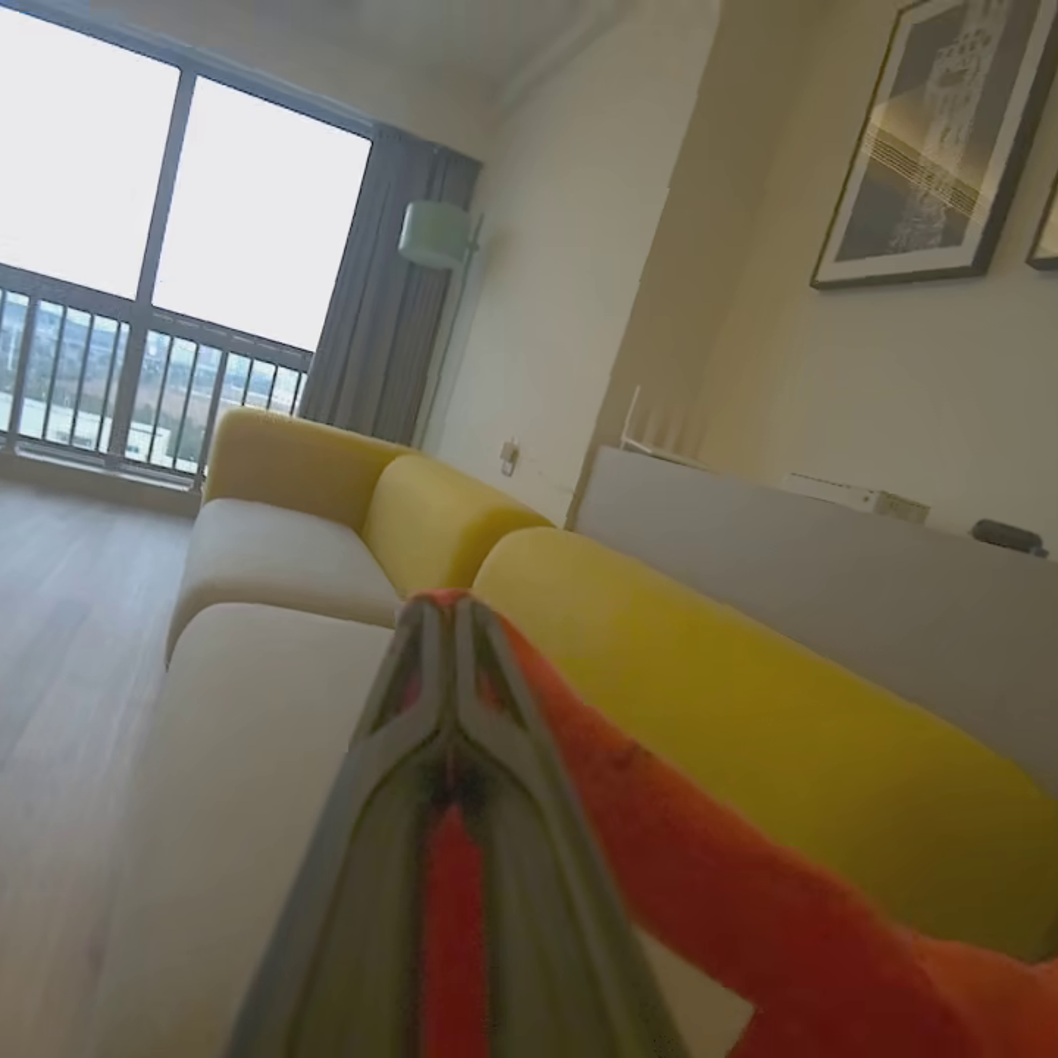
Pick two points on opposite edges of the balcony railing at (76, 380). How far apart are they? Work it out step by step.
Real size ~ 73.4 cm
Edges: (57, 451), (101, 293)
Size in the image = sqrt((101 - 57)**2 + (451 - 293)**2) = 164 px
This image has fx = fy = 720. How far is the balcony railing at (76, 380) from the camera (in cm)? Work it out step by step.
Distance = focal length * real size / size in the image = 720 * 73.4 / 164 = 322.2 cm
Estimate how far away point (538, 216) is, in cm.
255.2
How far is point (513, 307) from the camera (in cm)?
254.4
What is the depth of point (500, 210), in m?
2.98
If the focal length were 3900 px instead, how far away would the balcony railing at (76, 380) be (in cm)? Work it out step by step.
Distance = focal length * real size / size in the image = 3900 * 73.4 / 164 = 1745.5 cm
